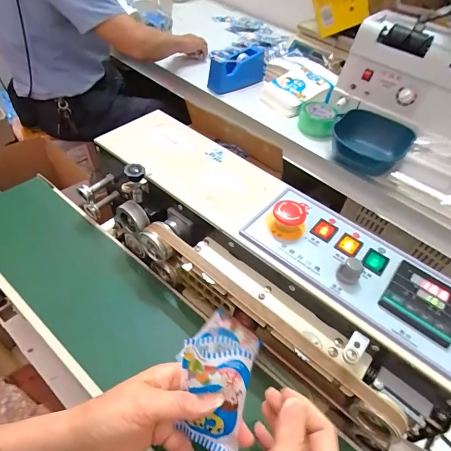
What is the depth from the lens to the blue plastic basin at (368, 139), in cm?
88.6
